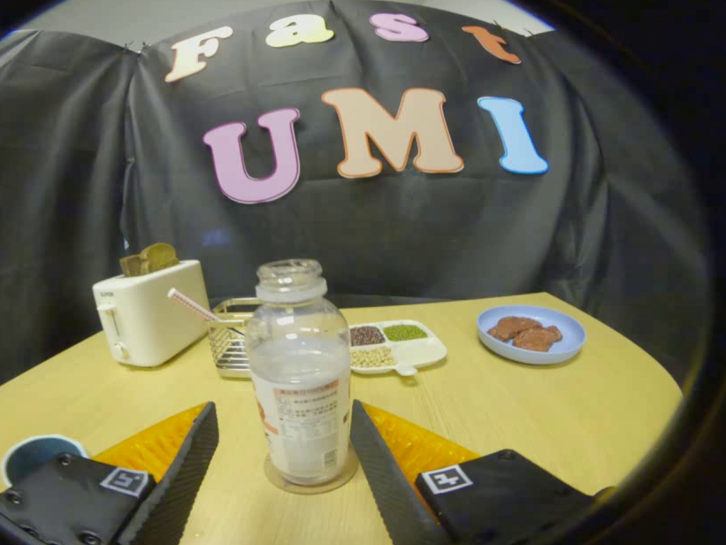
[INFO] the plate near (492, 341) distance from lens: 37 cm.
[INFO] the toaster near (151, 313) distance from lens: 34 cm.
[INFO] the bottle near (299, 373) distance from lens: 13 cm.
[INFO] the spot at (430, 469) distance from lens: 8 cm.
[INFO] the spot at (210, 503) distance from lens: 13 cm.
[INFO] the spot at (395, 112) distance from lens: 67 cm.
[INFO] lens-to-spot at (397, 109) distance: 67 cm.
